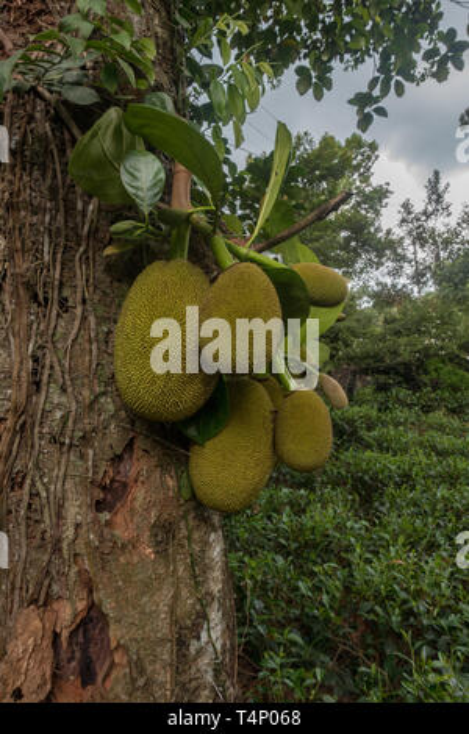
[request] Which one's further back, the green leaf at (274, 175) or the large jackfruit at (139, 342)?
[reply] The green leaf
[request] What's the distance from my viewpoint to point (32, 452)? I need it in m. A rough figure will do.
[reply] 1.06 m
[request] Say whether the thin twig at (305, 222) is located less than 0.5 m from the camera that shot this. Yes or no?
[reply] No
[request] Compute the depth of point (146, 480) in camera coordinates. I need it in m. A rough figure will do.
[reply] 1.12 m
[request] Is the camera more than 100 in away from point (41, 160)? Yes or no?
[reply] No
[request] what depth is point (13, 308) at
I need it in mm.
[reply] 1132 mm
